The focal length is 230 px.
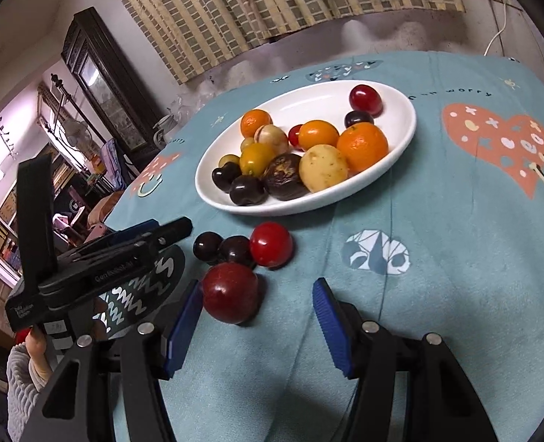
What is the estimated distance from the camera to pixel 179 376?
136 mm

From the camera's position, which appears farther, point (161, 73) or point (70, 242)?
point (70, 242)

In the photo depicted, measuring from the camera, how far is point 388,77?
281 millimetres

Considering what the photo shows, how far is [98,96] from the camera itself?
1.171 meters

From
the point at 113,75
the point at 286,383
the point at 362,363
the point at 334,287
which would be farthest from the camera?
the point at 113,75

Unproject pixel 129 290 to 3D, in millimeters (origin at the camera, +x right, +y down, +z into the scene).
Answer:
(-169, 83, 223)

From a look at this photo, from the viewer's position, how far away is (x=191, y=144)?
44.6cm

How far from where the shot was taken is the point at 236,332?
0.144 m

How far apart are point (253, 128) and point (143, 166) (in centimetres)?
177.0

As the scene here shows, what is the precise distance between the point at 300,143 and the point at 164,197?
0.767 ft

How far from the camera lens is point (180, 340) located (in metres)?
0.075

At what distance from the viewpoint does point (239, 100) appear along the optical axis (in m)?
0.517

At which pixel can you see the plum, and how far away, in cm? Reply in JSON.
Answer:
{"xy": [230, 293], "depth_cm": 13.1}

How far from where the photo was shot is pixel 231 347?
0.451 ft

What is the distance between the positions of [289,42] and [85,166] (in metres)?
3.423

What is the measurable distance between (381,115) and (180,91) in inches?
56.03

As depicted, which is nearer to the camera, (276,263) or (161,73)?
(276,263)

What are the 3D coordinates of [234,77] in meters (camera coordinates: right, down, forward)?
(-0.192, -0.776, 1.046)

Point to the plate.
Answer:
(404,131)
